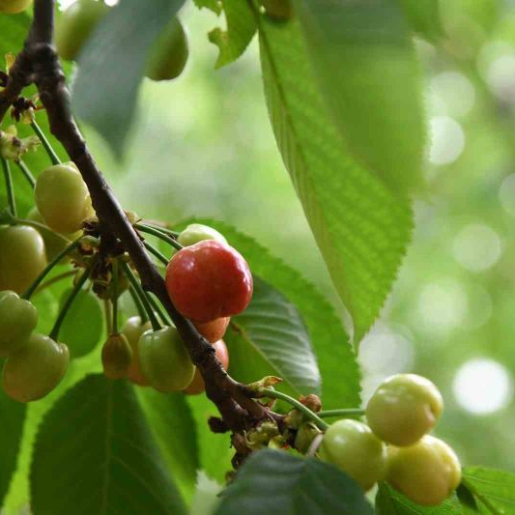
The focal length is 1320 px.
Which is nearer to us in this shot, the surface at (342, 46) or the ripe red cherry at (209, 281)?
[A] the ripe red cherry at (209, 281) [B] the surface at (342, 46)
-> [B] the surface at (342, 46)
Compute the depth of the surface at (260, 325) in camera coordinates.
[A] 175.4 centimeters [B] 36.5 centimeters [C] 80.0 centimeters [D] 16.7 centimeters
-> [B] 36.5 centimeters
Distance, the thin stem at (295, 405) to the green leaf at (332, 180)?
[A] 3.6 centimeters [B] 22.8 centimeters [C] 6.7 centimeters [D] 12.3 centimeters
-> [C] 6.7 centimeters
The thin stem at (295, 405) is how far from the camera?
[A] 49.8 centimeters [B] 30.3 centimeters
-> [B] 30.3 centimeters
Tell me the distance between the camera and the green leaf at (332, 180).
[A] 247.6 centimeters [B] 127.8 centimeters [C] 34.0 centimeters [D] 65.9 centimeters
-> [C] 34.0 centimeters
